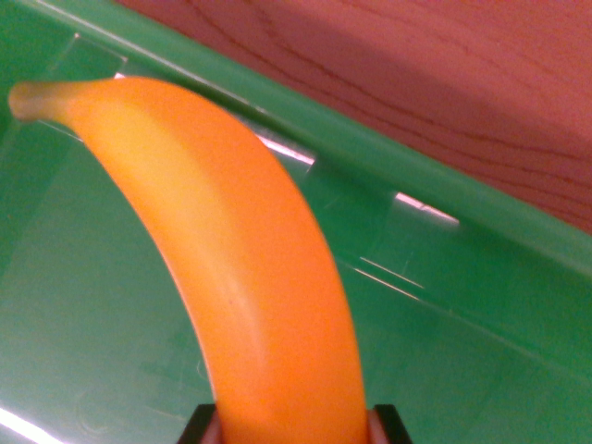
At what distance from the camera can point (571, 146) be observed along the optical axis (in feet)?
0.959

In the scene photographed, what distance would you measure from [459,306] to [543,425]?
7.1 centimetres

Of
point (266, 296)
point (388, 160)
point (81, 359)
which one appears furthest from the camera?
point (81, 359)

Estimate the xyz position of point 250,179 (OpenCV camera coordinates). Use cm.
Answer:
(-1.1, -1.1, 12.6)

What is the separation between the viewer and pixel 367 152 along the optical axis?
15.6 cm

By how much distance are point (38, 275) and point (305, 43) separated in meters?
0.173

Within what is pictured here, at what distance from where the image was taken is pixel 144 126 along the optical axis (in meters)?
0.127

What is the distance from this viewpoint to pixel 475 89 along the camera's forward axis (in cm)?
29.1

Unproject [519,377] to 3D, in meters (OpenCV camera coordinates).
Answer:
(0.109, 0.074, 0.282)

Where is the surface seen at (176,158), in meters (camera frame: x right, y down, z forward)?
(-0.027, -0.015, 0.123)

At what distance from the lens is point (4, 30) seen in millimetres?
278

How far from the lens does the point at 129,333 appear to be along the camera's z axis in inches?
10.77

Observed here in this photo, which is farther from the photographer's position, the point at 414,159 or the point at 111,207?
the point at 111,207

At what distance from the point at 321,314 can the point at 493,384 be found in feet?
0.636

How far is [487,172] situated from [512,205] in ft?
0.459

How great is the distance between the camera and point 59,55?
281mm

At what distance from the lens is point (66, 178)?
10.83 inches

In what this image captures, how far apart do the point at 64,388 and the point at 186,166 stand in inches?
7.63

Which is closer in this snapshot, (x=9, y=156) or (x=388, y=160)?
(x=388, y=160)

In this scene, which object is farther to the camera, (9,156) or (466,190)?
(9,156)

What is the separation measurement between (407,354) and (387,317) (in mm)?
21

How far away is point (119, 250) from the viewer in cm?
27.5

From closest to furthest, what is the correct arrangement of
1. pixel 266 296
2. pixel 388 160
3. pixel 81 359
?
pixel 266 296
pixel 388 160
pixel 81 359
